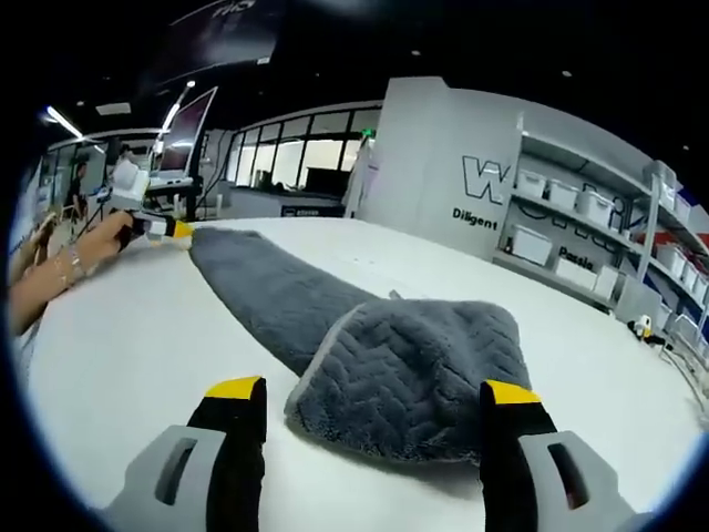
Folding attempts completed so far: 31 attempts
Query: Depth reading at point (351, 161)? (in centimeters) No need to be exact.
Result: 363 cm.
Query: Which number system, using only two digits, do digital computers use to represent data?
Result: The binary system
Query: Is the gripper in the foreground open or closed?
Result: Open
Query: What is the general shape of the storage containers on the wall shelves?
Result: Rectangular and box-like
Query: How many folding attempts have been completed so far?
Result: A total of 31 attempts have been completed so far.
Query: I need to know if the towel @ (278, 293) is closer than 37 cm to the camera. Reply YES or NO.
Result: YES.
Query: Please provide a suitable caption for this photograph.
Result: A gripper with yellow-tipped jaws is positioned at a grey textured cloth on a white table in a workspace.
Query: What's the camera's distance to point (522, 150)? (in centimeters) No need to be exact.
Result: 176 cm.
